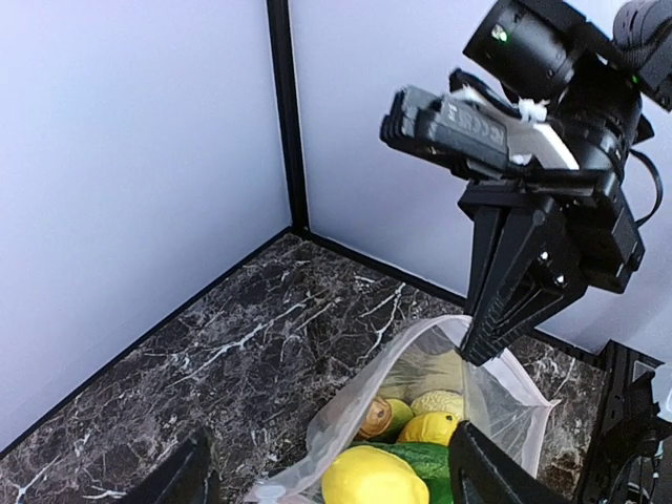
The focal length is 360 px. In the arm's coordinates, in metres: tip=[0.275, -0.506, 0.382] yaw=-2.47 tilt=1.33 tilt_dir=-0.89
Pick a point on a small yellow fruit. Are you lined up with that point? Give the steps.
Small yellow fruit: at (434, 427)
Spot straight below the gripper: below the picture
Gap right in the picture ≈ 0.094 m
Gap up in the picture ≈ 0.115 m
Picture right, in the arm's axes = (cos(yaw), sin(yaw)) = (cos(-2.47), sin(-2.47)) = (-0.783, -0.622)
Picture up, in the arm's axes = (-sin(yaw), cos(yaw)) = (0.622, -0.783)
Move = gap right × picture right + gap up × picture up = 0.094 × (-0.783, -0.622) + 0.115 × (0.622, -0.783) = (-0.002, -0.149) m
Target = tip + move = (0.275, -0.506) + (-0.002, -0.149) = (0.273, -0.655) m
Distance to move = √((-0.002)² + (-0.149)²) = 0.149 m
Lined up (within 0.02 m)? 0.149 ≥ 0.02, so no
